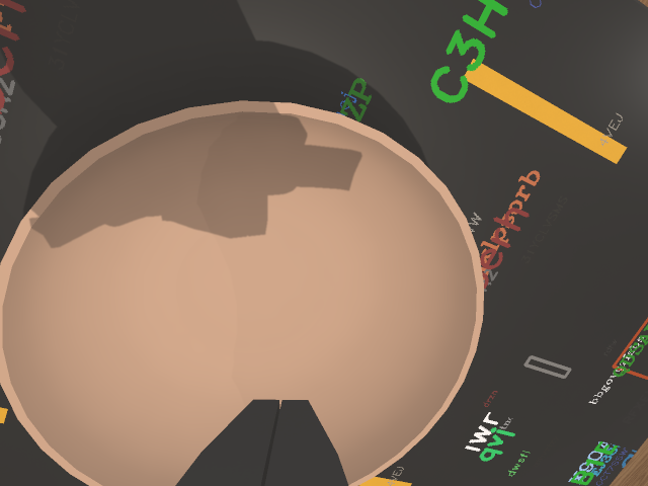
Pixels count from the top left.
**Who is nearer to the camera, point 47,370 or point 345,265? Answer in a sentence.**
Point 47,370 is closest.

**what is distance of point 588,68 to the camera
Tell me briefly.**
7.9 inches, roughly.

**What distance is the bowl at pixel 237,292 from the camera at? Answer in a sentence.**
That's 8.0 inches.

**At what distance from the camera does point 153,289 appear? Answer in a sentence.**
The camera is 7.6 inches from point 153,289.

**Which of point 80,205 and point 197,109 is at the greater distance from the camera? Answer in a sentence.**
Point 80,205 is deeper.

